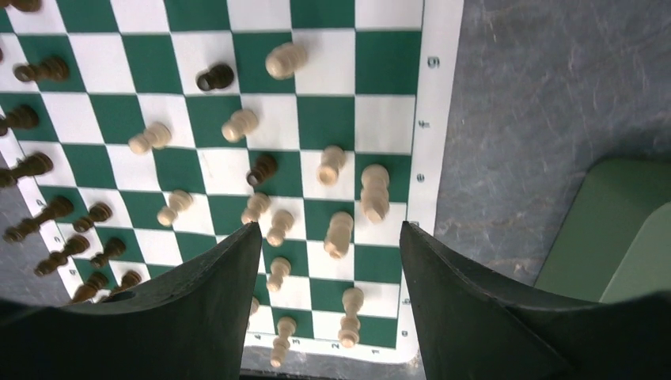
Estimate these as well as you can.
left or right for the dark pawn at pixel <77, 245>
=> left
How far forward is the dark pawn at pixel <77, 245>, measured from the fingertips along where the gripper points in inches?
=> 2.7 inches
How far must I push the gripper forward so the fingertips line up with the board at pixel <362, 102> in inches?
=> 3.7 inches
Please say if the board is on the left or right of the tool.
=> right
distance from fingertips to the pale pawn at pixel <154, 138> in inches?
=> 6.0 inches
